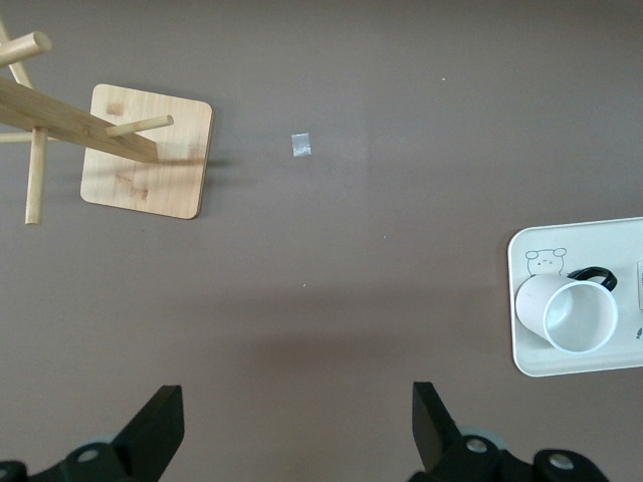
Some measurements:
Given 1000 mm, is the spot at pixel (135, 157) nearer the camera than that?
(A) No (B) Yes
B
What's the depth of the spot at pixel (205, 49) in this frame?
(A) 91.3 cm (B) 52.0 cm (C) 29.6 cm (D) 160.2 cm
B
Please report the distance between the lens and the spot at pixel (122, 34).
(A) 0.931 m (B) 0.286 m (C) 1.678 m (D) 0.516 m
D
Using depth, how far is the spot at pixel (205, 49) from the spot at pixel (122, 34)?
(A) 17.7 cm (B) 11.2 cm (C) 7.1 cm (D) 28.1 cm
B
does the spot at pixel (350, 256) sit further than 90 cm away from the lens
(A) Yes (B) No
B
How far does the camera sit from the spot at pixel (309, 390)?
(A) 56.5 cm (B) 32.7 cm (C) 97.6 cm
A
